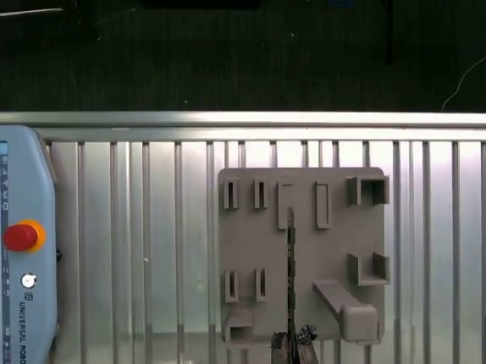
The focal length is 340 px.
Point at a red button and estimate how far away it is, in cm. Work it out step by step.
Position in the image: (19, 238)
Edges: (20, 224), (20, 250)
Apparent size = 250 - 224 = 26 px
Actual size ≈ 2.8 cm
Depth = focal length × actual size / apparent size = 340 × 2.8 / 26 = 36.6 cm
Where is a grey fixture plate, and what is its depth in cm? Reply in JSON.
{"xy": [339, 238], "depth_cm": 41.8}
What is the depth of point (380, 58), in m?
1.288
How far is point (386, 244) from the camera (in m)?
0.427
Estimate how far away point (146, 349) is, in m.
0.415
